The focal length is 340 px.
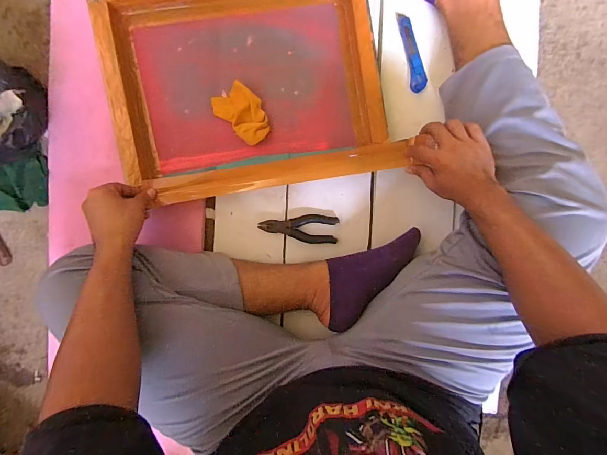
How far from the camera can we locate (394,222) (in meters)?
0.670

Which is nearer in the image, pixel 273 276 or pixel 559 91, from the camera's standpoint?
pixel 273 276

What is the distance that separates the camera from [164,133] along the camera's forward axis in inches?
23.91

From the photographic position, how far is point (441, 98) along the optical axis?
61.5 cm

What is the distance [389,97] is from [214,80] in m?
0.329

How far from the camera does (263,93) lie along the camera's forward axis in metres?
0.624

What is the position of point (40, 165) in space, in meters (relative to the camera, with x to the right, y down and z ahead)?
(-0.461, -0.109, 0.594)

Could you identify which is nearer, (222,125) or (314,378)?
(314,378)

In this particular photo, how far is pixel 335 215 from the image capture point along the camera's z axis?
0.642m

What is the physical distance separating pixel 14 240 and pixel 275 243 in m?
0.470

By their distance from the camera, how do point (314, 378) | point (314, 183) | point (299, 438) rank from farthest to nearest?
point (314, 183) → point (314, 378) → point (299, 438)

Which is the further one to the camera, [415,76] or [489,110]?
[415,76]

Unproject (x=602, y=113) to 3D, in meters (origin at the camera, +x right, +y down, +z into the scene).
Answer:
(0.586, -0.223, 0.663)

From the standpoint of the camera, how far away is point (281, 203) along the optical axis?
0.633 meters

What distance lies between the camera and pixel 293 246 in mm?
641

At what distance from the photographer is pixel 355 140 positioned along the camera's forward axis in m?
0.618

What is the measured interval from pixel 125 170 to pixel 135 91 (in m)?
0.142

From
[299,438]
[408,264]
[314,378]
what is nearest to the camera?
[299,438]

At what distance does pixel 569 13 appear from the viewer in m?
0.643

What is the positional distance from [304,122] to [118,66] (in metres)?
0.325

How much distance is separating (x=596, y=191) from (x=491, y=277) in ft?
0.600

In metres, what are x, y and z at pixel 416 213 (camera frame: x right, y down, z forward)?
(0.222, -0.027, 0.662)

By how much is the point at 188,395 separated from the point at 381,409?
0.282 meters
